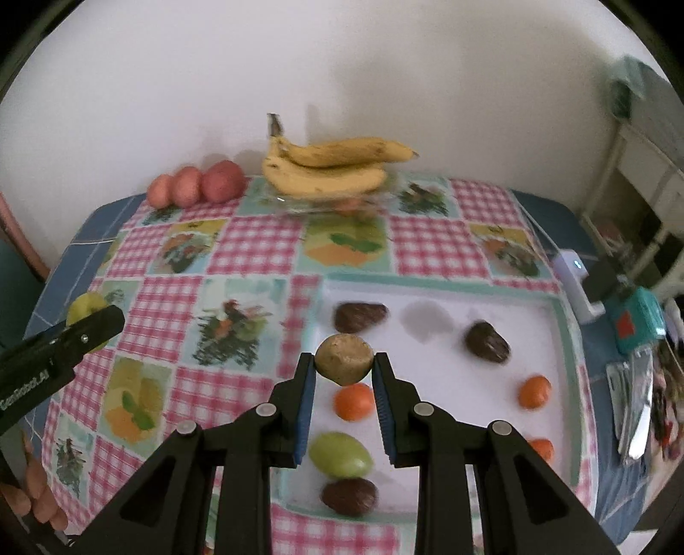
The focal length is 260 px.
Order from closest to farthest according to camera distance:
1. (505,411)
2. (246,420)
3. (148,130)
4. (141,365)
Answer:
(246,420), (505,411), (141,365), (148,130)

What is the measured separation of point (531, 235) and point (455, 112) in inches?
9.60

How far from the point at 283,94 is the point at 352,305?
37.0cm

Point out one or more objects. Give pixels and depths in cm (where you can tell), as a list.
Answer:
- teal box (637, 320)
- green fruit (341, 454): 17.3 cm
- white tray (436, 354): 24.6 cm
- small brown round fruit (344, 357): 11.3 cm

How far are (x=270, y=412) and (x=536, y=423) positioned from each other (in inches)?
10.77

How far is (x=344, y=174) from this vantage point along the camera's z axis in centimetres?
32.2

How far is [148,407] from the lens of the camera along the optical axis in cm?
21.9

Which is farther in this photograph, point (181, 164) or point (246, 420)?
point (181, 164)

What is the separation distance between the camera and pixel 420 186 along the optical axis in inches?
16.26

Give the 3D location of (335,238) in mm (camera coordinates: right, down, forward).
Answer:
(-7, -72, 340)

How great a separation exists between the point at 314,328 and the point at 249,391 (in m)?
0.09

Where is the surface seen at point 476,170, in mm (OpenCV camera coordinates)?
(259, -235, 412)

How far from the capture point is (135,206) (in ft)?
1.48

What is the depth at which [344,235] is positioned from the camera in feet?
1.13

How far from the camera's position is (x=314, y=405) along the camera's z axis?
0.736 ft

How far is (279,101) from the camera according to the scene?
0.35m

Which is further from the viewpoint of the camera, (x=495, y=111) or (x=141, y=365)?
(x=495, y=111)

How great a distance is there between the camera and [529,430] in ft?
0.62
